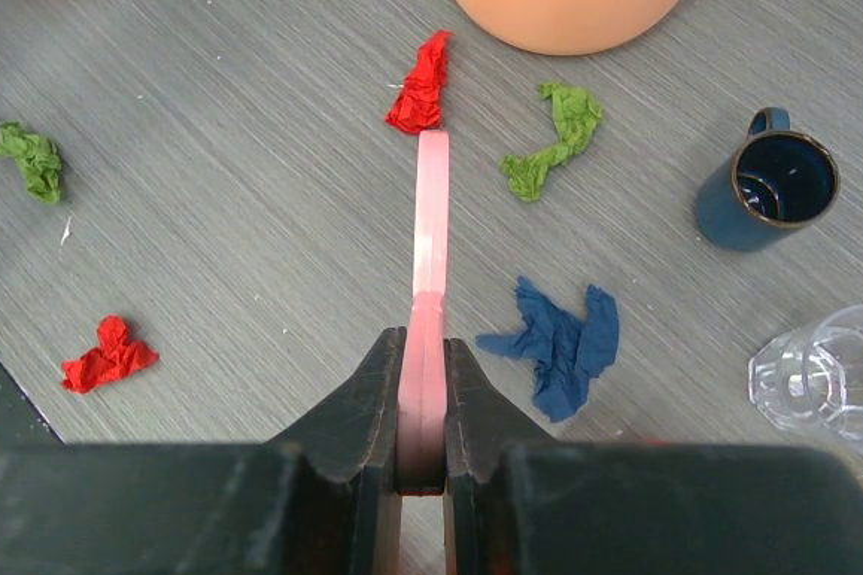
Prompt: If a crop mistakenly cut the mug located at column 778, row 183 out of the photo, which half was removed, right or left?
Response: Right

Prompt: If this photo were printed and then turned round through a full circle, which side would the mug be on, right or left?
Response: Right

